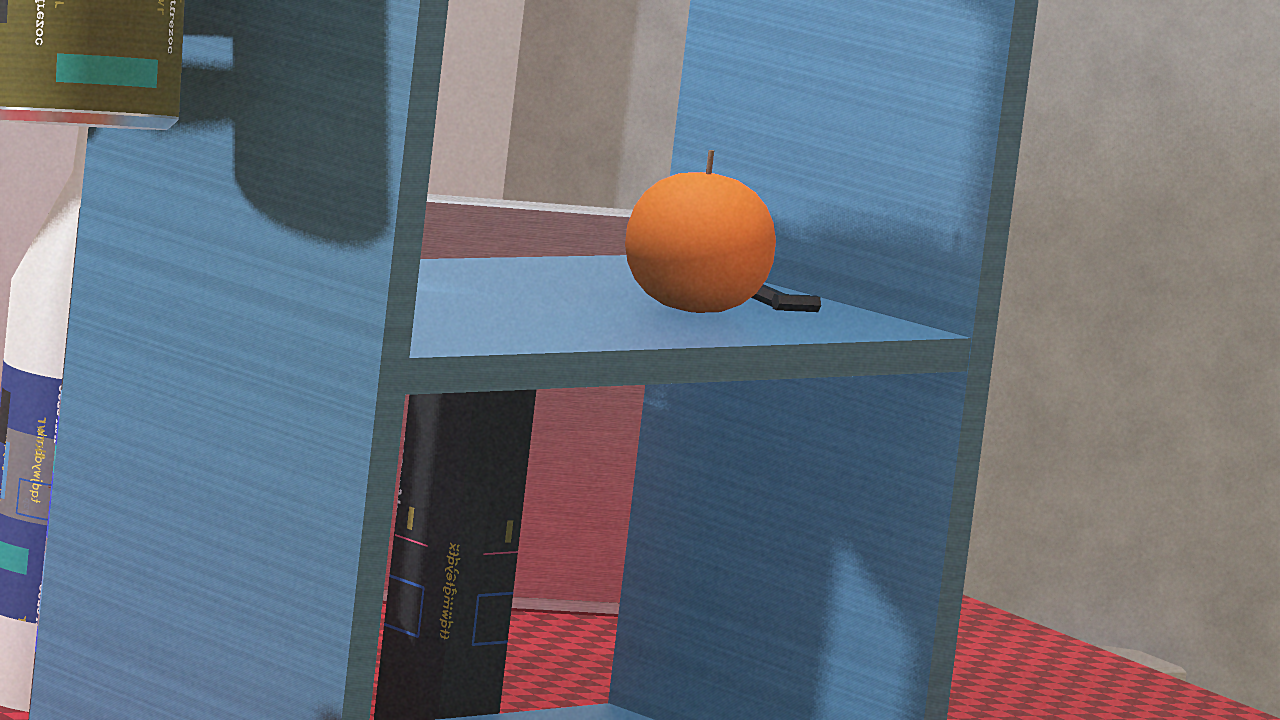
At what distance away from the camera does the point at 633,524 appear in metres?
2.497

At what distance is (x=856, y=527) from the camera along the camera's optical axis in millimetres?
2393

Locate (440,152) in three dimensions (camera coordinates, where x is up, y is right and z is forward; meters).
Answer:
(0.124, -0.120, 3.300)

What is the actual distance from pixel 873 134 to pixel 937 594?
0.201m

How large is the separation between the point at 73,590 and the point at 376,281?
0.233m

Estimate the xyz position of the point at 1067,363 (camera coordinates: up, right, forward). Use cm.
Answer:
(-0.3, 38.7, 498.1)

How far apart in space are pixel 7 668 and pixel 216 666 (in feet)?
0.861

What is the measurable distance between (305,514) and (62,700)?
178 millimetres

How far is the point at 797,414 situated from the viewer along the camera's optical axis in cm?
241.8

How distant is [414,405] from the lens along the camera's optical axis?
8.063 ft

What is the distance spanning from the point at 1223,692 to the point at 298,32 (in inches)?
116.75

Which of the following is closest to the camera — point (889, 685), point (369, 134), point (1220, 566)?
point (369, 134)

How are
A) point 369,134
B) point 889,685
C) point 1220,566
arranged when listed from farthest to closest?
point 1220,566, point 889,685, point 369,134

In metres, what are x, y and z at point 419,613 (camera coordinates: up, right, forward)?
(-0.113, -0.099, 2.459)

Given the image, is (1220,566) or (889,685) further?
(1220,566)

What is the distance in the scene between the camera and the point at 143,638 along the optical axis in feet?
7.306

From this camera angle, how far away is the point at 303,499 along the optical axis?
2150mm

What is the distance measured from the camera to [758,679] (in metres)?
2.440

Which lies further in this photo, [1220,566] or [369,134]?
[1220,566]

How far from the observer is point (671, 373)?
87.51 inches

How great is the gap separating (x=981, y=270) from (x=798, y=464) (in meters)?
0.140

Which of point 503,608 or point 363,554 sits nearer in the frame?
point 363,554

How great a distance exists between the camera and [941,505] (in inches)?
92.74
